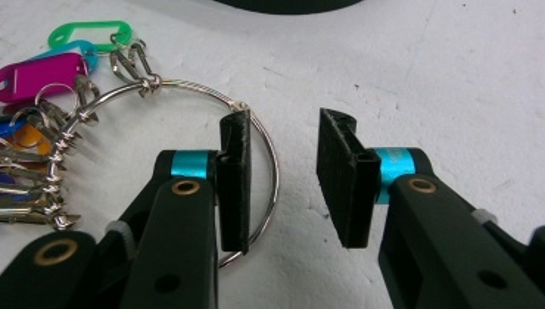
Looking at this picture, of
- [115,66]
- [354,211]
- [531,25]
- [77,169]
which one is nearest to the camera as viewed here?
[354,211]

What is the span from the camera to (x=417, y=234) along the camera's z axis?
0.063 meters

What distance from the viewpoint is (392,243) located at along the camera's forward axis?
0.075 meters

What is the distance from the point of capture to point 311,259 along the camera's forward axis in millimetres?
114

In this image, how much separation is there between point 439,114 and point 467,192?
0.038m

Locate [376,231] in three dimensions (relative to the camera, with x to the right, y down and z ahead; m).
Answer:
(0.037, 0.028, 0.116)

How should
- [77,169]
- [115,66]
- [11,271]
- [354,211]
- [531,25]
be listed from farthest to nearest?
[531,25]
[115,66]
[77,169]
[354,211]
[11,271]

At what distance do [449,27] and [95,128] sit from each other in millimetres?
188

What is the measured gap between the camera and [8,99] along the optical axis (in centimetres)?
14.6

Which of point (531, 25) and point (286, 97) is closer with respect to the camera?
point (286, 97)

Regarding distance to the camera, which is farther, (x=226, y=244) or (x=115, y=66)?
(x=115, y=66)

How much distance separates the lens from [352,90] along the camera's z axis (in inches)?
6.03

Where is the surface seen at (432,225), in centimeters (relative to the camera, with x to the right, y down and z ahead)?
(3.0, 1.4, 6.2)

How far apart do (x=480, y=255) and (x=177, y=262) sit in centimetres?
5.1

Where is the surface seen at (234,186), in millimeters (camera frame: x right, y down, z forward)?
(-10, 8, 83)

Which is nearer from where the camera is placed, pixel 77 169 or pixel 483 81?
pixel 77 169

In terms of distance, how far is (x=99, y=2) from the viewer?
18.9 cm

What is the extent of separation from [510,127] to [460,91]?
0.025 metres

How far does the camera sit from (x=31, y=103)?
0.142 metres

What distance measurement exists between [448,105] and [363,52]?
0.048 metres

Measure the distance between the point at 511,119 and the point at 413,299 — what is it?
118 millimetres

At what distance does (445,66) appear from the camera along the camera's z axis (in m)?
0.161

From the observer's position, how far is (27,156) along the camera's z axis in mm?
118
